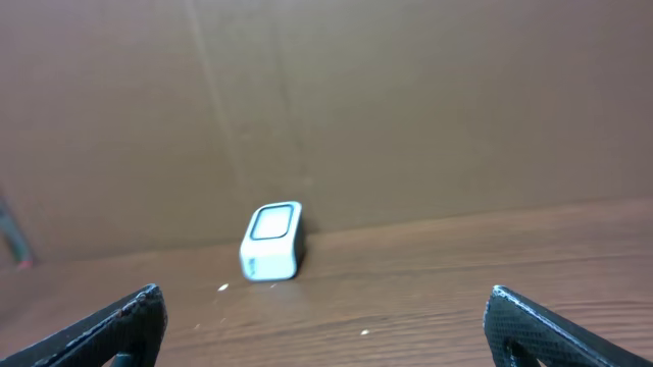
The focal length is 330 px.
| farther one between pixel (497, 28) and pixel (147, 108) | Pixel (147, 108). |
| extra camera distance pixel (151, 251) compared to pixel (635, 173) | 0.23m. |
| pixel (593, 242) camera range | 0.46m. |
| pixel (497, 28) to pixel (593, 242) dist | 0.35m. |
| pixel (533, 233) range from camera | 0.51m. |
